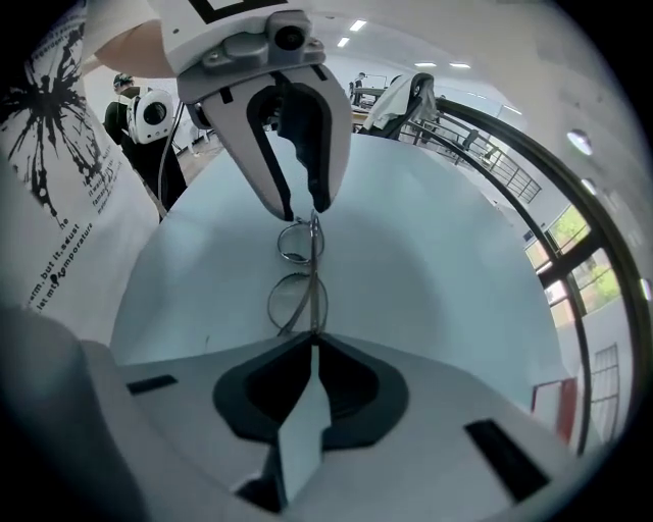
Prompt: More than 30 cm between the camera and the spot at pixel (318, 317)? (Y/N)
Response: N

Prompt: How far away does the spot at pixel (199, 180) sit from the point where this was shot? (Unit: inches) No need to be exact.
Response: Around 10 in

